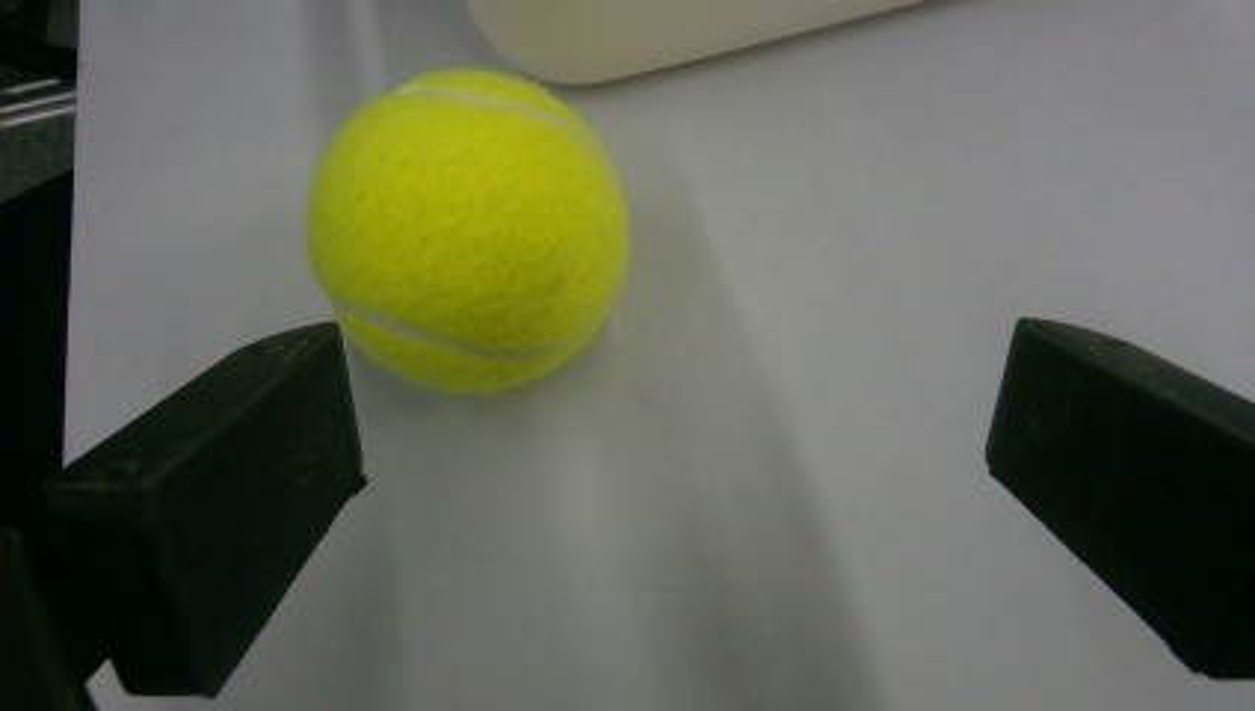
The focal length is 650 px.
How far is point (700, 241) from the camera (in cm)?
17.9
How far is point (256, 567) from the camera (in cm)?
6.8
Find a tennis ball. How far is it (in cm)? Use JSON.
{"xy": [469, 211], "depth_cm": 11.2}
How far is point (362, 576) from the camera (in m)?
0.149
